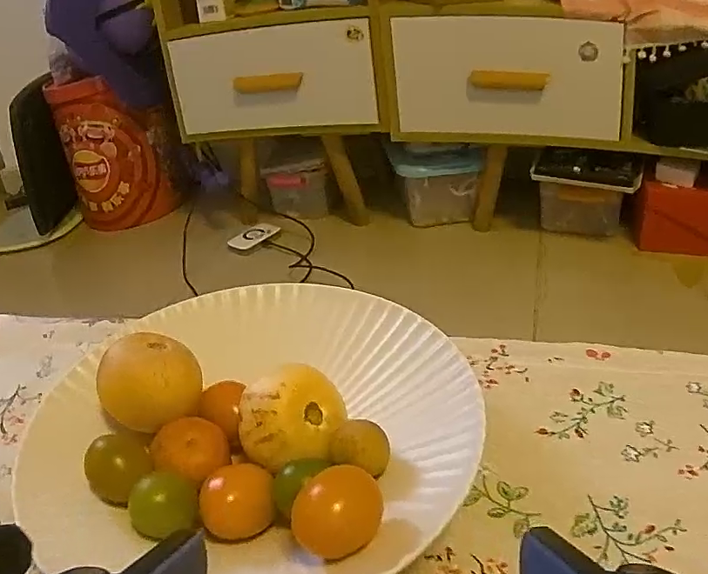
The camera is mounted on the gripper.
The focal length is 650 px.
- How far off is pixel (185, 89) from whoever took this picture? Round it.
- 111cm
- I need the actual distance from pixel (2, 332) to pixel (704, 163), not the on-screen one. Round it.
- 107cm
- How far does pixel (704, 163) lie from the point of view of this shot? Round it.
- 100cm
